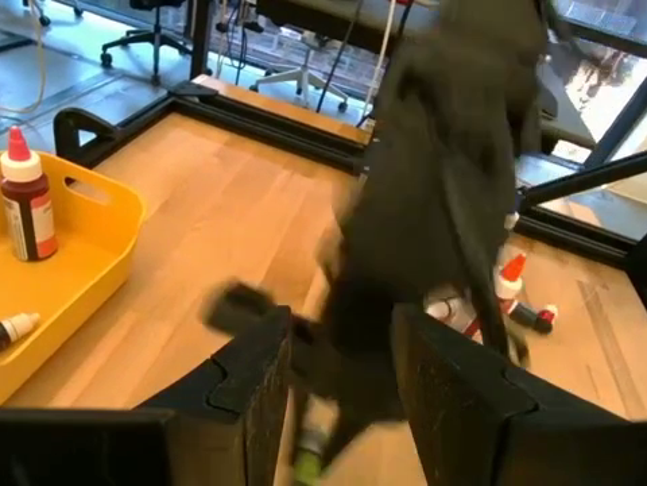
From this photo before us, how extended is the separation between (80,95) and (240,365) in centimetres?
278.4

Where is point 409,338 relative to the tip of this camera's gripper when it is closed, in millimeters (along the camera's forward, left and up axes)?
(-19, -15, 0)

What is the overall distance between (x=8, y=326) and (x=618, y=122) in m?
3.408

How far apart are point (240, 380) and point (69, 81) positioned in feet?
9.687

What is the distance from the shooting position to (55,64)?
2551 millimetres

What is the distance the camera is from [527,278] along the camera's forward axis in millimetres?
571

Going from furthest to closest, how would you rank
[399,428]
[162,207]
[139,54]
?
[139,54] > [162,207] > [399,428]

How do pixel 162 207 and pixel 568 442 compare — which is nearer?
pixel 568 442

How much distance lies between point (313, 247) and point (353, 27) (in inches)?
22.68

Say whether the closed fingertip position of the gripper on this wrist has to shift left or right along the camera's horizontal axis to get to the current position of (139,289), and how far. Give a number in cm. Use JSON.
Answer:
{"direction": "left", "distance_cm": 16.7}

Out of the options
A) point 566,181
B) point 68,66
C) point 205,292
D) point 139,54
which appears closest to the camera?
point 205,292

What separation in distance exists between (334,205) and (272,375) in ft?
1.650

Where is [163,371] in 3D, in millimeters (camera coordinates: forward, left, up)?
(326, 123, -99)

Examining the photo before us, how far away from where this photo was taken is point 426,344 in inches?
3.24

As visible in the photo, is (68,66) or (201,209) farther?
(68,66)

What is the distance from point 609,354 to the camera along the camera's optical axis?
501 mm

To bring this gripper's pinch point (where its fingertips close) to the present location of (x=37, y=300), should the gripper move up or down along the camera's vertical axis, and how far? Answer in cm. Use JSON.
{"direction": "down", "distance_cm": 2.7}

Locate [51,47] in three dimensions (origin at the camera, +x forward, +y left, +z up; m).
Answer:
(2.711, 1.774, 1.274)

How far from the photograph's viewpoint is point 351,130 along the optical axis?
745 mm

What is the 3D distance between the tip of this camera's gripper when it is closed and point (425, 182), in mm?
79

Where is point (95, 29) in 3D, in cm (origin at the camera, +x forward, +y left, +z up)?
(312.4, 170.5, 159.6)

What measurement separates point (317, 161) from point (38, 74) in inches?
100.20

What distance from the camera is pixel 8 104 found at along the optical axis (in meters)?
2.093

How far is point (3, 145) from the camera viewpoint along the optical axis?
1838mm

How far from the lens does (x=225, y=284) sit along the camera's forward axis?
41.5 centimetres

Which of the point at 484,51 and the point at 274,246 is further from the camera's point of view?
the point at 274,246

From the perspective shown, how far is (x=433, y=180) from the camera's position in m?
0.165
